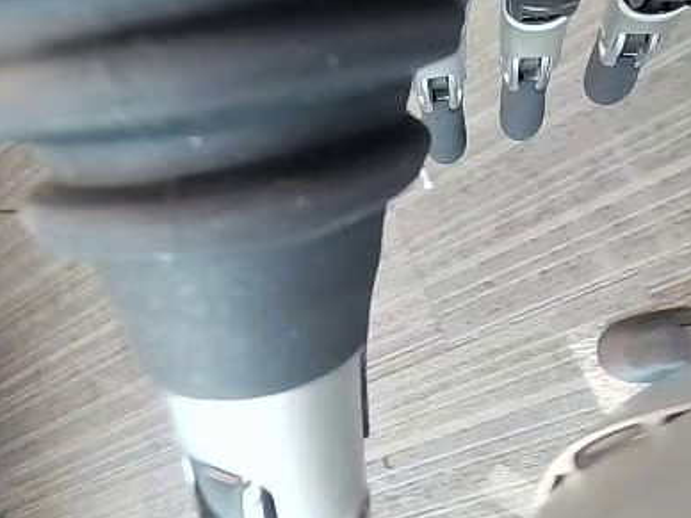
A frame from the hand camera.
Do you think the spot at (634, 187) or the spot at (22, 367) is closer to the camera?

the spot at (634, 187)

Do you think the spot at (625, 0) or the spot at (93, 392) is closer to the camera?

the spot at (625, 0)

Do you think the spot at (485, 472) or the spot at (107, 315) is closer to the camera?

the spot at (485, 472)

